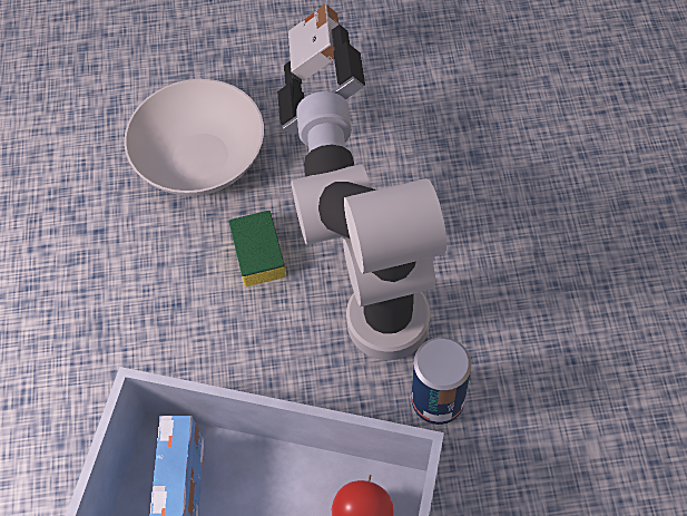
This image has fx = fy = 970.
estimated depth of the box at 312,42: 1.3 m
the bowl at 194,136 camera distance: 1.4 m
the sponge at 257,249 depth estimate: 1.3 m
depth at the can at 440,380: 1.1 m
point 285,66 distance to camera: 1.4 m
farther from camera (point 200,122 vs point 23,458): point 200,122
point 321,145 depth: 1.2 m
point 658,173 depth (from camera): 1.4 m
